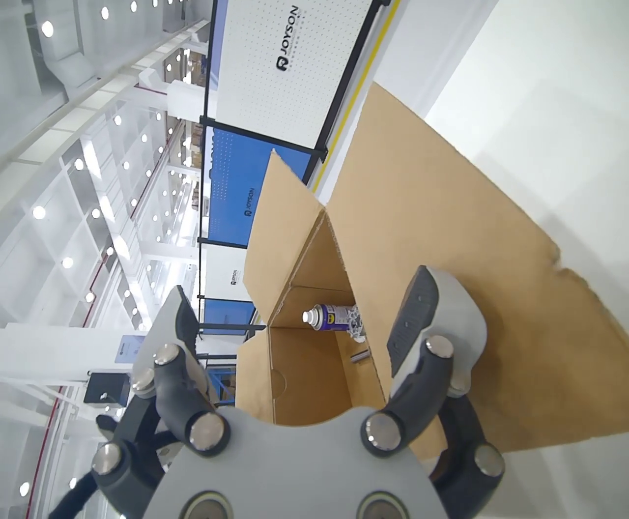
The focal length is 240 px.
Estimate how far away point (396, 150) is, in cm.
14.9
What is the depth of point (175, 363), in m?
0.077
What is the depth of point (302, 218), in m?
0.303
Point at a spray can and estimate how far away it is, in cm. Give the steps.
Location: (324, 318)
Edges: (302, 316), (348, 318)
Apparent size = √((348 - 302)² + (318 - 316)²) = 46 px
Real size ≈ 7.6 cm
Depth = focal length × real size / apparent size = 240 × 7.6 / 46 = 39.7 cm
